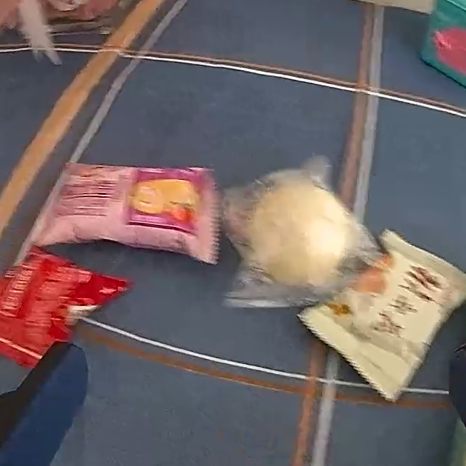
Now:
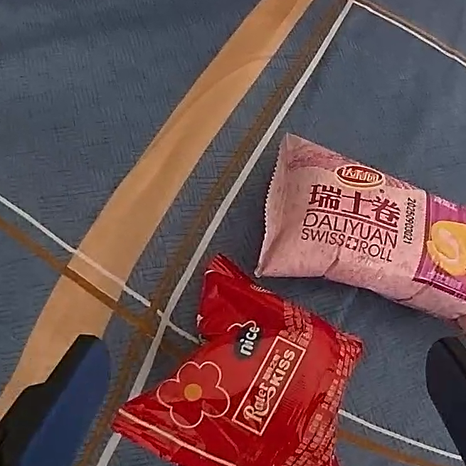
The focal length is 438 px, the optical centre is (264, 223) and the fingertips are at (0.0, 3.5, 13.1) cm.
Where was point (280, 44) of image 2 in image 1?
[79, 108]
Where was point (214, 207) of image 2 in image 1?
[32, 219]
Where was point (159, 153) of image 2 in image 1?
[4, 198]
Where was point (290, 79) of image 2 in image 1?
[84, 128]
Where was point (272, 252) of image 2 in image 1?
[45, 231]
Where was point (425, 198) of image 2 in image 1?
[135, 171]
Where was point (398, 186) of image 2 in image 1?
[116, 170]
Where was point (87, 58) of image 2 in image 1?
out of view
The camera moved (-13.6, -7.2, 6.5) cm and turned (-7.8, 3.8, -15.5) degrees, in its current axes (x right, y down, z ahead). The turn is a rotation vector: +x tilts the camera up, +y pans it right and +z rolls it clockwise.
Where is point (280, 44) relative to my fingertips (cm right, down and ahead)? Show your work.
Match in image 1: (79, 108)
Lens distortion: too large to triangulate
Depth by eye ≈ 21.8 cm
Right of the camera ≈ 0.9 cm
Down from the camera ≈ -9.5 cm
From the fingertips = (right, down, depth) − fingertips = (0.9, -9.5, 21.8) − (0.0, 3.5, 13.1) = (0.9, -13.0, 8.7) cm
If I closed now, would that point be between the fingertips? no
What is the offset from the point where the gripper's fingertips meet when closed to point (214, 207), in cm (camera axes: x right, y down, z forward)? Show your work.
Match in image 1: (32, 219)
Lens distortion: too large to triangulate
Depth by eye ≈ 17.5 cm
Right of the camera = (x − centre x) × depth ÷ focal length = (214 − 264) × 17.5 ÷ 438 = -2.0 cm
Down from the camera = (y − centre y) × depth ÷ focal length = (207 − 223) × 17.5 ÷ 438 = -0.6 cm
From the fingertips = (right, down, depth) − fingertips = (-2.0, -0.6, 17.5) − (0.0, 3.5, 13.1) = (-2.0, -4.1, 4.4) cm
If I closed now, would that point be between the fingertips? no
